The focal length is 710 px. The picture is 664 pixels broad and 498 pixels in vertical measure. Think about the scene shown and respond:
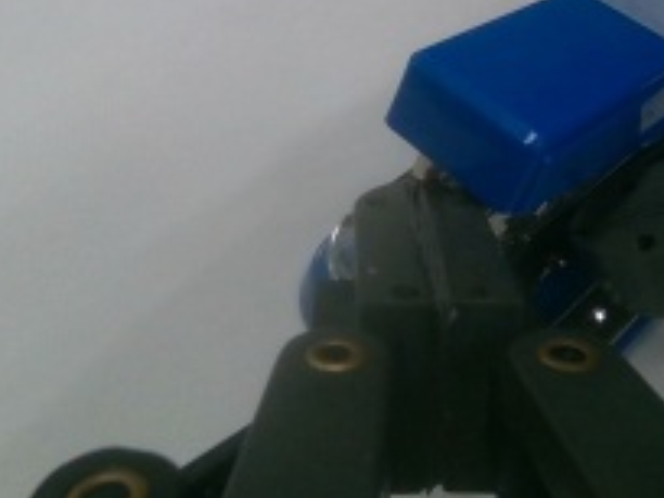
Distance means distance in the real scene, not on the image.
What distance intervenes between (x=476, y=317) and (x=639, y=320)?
0.086m

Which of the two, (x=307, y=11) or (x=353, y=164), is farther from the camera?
(x=307, y=11)

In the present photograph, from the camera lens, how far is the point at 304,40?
0.197 m

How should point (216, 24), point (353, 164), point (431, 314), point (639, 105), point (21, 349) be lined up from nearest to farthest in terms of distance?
point (431, 314) → point (639, 105) → point (21, 349) → point (353, 164) → point (216, 24)

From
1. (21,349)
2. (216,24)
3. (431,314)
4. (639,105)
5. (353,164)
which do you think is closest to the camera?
(431,314)

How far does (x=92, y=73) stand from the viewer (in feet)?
0.611

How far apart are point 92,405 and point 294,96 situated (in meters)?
0.092

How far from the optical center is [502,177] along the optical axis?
0.292 feet

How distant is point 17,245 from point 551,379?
0.130m

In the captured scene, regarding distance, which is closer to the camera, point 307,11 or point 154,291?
point 154,291

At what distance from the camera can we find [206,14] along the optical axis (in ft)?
0.665

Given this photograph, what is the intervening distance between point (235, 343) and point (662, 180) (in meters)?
0.083

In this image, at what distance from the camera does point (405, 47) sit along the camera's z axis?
198mm

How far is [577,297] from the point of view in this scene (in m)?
0.121

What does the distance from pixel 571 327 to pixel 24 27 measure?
16.6 cm

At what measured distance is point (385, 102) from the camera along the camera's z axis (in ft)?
0.604

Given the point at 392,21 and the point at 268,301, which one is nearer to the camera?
the point at 268,301

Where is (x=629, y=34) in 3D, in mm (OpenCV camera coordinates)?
(44, -32, 102)

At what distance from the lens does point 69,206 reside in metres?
0.161

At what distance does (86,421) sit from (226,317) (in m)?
0.032

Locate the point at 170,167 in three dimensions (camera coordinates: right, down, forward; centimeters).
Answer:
(-3.8, -2.0, 16.8)

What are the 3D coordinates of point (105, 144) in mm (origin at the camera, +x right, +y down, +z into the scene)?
(-55, -26, 172)

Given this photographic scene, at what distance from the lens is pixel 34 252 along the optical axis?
153 millimetres
